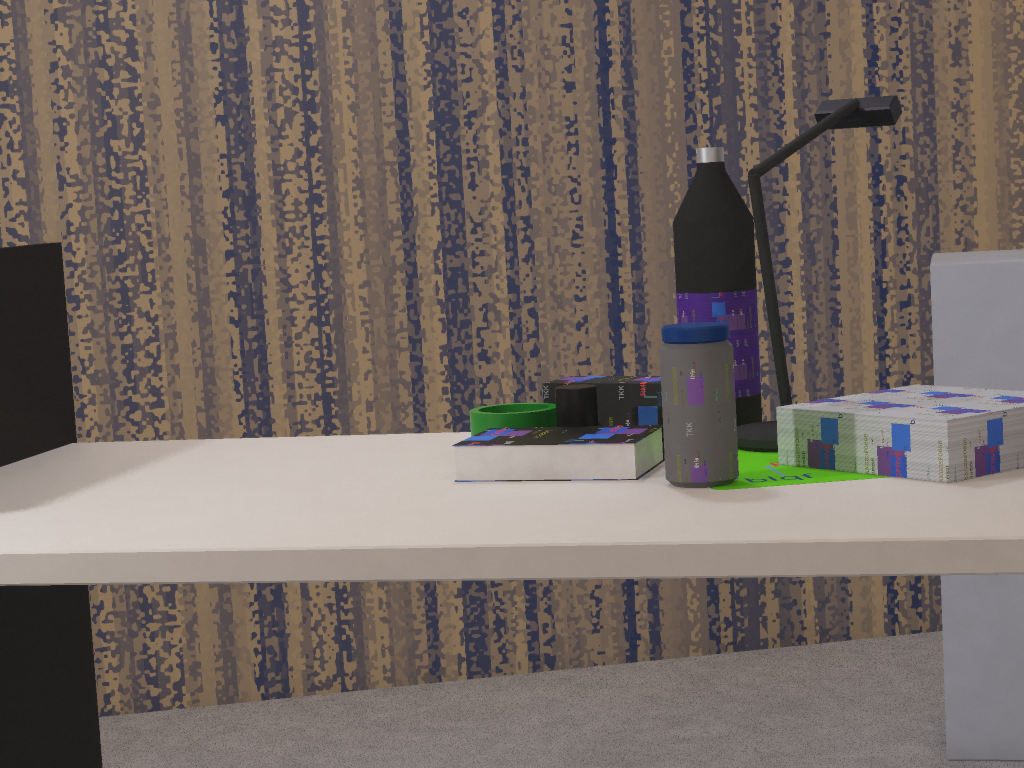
Operator: How far does the bottle located at x=720, y=271 lie from the point of view of this shot? A rough figure will do.
Robot: 217 cm
Operator: From the camera, how far is the jar located at x=699, y=405? A rough figure will do.
Robot: 183 cm
Operator: Find the distance between the surface at x=882, y=663 and the jar located at x=699, y=405. A rough figure will do.
Robot: 273 cm
Operator: Is the camera closer to the box located at x=907, y=433 than to the surface at x=591, y=373?
Robot: yes
Operator: For this image, determine the depth of the book located at x=560, y=453. A rough figure will do.
Robot: 193 cm
Operator: So how far away from us is the surface at x=590, y=390 in this picture? A rough figure will do.
Robot: 206 cm
Operator: Tell me the distance from the viewpoint to the surface at x=489, y=211. A rough figure will do.
Robot: 439 cm
